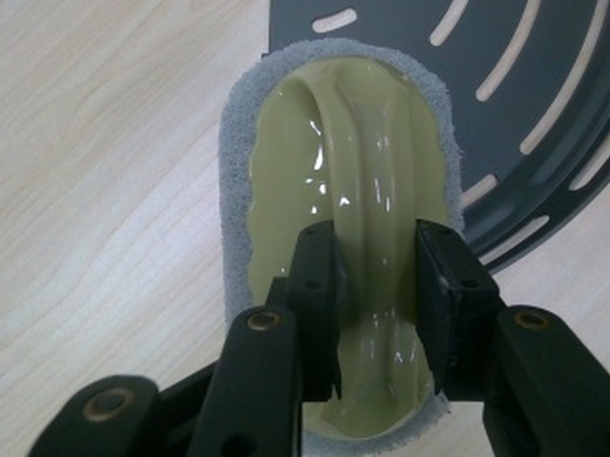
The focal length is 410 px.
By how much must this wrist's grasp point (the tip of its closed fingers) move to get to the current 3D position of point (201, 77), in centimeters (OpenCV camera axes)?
(-7.3, -8.6, 10.8)

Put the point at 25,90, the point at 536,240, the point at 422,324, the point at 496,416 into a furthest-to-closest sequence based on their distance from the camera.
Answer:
the point at 25,90 > the point at 536,240 > the point at 422,324 > the point at 496,416

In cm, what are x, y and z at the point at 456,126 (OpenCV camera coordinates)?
(8.6, -5.8, 22.7)

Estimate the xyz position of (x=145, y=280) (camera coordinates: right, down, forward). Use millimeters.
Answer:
(-85, 28, 227)

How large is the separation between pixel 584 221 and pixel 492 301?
20.9 cm

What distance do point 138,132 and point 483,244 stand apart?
7.81 inches

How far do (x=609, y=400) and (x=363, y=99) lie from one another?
7.6 cm

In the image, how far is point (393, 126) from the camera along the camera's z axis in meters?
0.097

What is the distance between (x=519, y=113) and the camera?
0.227 metres

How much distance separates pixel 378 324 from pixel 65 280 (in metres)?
0.192

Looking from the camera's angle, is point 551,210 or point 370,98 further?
point 551,210

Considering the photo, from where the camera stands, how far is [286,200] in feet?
0.357

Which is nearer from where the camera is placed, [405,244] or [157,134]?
[405,244]

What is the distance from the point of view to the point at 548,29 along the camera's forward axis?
22.4 centimetres

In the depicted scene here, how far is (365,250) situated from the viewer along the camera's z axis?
0.313 ft

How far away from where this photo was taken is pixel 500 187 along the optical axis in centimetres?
22.9

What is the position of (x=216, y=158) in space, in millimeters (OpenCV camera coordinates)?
(-47, -37, 223)

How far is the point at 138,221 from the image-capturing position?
8.84 inches

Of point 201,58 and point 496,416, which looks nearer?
point 496,416

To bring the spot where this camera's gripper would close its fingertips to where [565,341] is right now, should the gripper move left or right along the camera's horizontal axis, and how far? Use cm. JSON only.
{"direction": "right", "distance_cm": 2.3}

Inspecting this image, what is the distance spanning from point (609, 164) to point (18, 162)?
30.2 centimetres

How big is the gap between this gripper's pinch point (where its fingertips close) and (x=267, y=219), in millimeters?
30

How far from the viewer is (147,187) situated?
8.80 inches

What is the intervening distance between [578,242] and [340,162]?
210 millimetres

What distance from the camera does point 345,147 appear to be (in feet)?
0.311

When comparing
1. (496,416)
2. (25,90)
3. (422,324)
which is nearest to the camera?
(496,416)

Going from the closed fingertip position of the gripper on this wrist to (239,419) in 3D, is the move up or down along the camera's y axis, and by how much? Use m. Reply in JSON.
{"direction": "down", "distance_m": 0.018}
